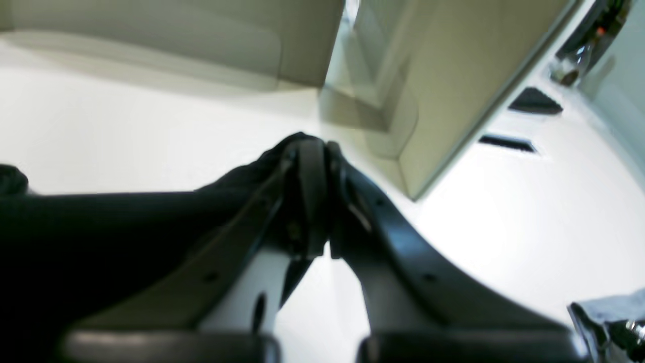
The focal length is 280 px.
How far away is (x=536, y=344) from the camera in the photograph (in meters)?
0.037

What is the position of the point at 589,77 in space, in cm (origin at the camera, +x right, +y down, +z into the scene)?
(103.0, -40.3, 105.2)

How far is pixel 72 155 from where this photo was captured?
37.0 centimetres

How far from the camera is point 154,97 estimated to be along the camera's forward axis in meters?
0.482

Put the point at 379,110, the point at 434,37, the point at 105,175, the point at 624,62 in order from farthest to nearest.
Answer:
the point at 624,62, the point at 379,110, the point at 434,37, the point at 105,175

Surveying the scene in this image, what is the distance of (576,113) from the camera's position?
993 mm

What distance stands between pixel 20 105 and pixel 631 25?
5.579 feet

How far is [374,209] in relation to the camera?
0.260 ft

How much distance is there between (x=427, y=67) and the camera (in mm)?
471

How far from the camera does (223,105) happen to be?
51.6cm

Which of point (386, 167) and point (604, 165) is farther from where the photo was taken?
point (604, 165)

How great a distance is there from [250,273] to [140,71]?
1.977 ft

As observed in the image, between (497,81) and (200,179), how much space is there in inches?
16.15

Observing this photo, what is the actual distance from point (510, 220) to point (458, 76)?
307 mm

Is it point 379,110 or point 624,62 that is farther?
point 624,62

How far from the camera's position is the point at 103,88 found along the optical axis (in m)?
0.464

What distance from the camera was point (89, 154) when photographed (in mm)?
378

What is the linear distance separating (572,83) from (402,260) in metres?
1.495

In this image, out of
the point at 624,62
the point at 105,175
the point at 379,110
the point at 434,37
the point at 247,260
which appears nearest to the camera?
the point at 247,260

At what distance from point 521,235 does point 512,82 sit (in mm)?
317

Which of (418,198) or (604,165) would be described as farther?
(604,165)

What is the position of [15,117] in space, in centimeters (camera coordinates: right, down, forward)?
(-43.5, -9.1, 38.2)

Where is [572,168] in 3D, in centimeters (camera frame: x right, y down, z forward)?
(65.8, -3.5, 72.3)
